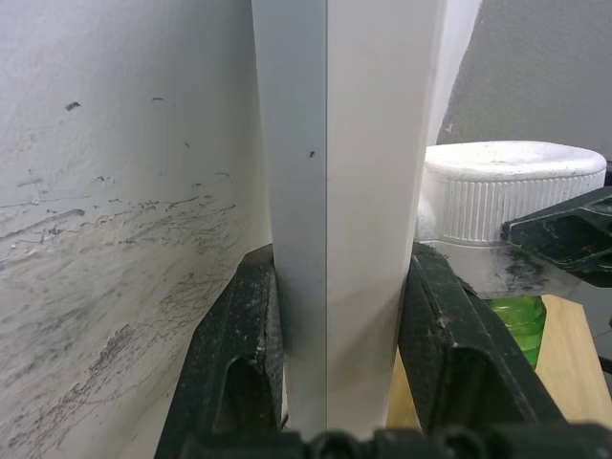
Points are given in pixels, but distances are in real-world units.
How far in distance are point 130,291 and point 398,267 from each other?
84mm

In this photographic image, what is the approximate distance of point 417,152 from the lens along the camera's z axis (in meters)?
0.066

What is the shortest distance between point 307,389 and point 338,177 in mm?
55

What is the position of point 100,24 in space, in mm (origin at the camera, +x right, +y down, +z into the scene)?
(-43, -43, 79)

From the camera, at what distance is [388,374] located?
0.288 ft

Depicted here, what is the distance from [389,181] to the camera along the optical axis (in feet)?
0.217

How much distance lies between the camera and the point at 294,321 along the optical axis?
0.081 meters

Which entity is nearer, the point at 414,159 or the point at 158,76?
the point at 414,159

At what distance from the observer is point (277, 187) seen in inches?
2.71

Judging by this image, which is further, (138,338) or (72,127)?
(138,338)

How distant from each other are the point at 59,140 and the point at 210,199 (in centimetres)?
5.5

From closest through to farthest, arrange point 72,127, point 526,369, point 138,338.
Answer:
point 526,369
point 72,127
point 138,338

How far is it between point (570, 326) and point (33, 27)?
574mm

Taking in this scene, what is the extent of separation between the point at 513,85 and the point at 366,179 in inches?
24.64

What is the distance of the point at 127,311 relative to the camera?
118 mm

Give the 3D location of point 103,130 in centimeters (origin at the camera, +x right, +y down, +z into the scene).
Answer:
(-4.7, -2.3, 8.8)

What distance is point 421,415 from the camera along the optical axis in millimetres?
70

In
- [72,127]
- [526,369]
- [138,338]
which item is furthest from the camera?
[138,338]

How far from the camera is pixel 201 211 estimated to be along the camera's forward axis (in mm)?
129

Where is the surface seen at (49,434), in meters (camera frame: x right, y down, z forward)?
(-0.074, 0.060, 0.107)

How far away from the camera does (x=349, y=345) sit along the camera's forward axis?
0.081 metres

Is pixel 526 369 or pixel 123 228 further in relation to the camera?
pixel 123 228
